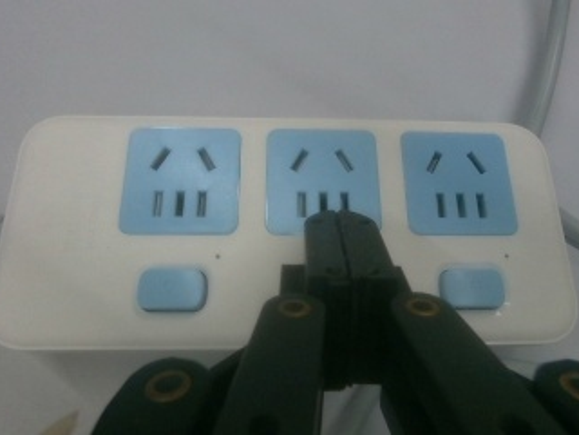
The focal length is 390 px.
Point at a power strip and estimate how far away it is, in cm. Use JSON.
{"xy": [64, 238], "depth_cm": 11.0}
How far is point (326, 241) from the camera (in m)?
0.085
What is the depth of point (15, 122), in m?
0.153
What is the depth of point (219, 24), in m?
0.171
